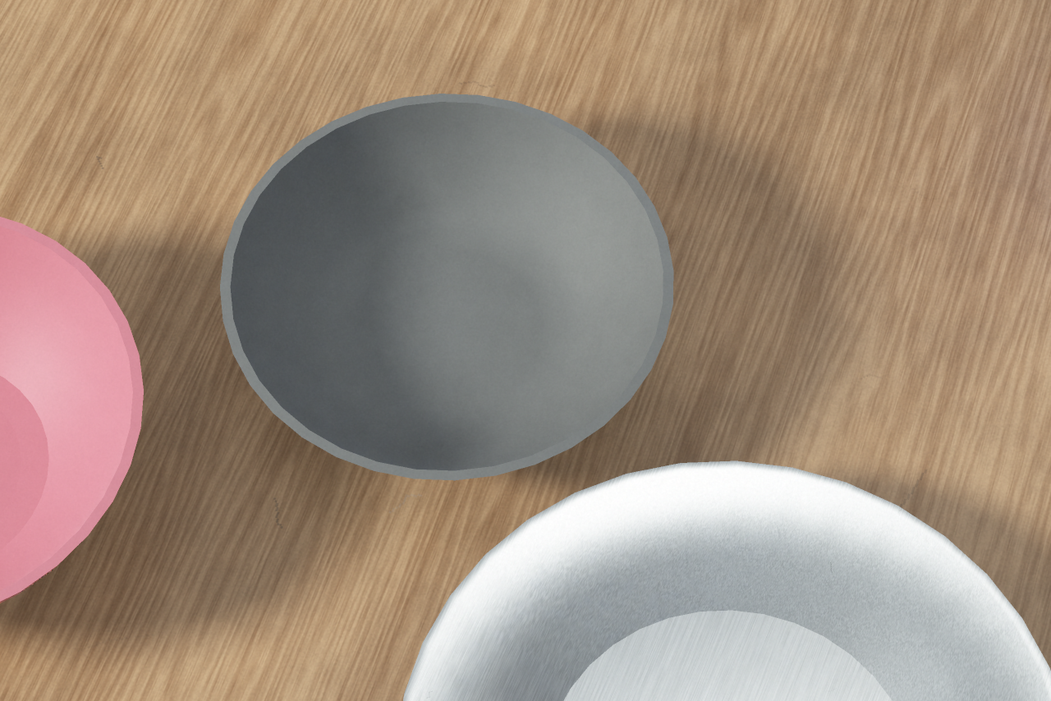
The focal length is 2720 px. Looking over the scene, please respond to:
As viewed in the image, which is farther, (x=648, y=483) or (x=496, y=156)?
(x=496, y=156)

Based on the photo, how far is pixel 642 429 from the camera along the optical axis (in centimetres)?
79.3

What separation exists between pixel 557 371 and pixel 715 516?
0.228ft

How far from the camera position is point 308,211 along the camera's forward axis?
0.809 metres

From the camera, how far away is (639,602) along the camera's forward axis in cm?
75.8

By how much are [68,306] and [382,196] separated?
0.102 meters

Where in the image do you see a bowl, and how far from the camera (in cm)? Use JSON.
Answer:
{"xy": [447, 286], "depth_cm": 81.2}

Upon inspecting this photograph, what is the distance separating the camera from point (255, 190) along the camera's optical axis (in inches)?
31.31

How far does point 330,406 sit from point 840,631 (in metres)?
0.159

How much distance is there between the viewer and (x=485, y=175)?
820 mm

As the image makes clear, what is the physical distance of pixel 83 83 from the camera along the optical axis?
0.854 metres

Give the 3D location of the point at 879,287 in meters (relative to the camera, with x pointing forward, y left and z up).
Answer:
(0.818, -0.107, 0.019)

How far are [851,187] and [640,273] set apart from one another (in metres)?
0.084

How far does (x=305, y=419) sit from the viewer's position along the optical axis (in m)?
0.766

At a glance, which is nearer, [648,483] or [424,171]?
[648,483]

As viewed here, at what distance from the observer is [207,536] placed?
775 millimetres

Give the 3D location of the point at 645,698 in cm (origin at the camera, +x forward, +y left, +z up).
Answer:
(74.6, -3.3, -9.6)
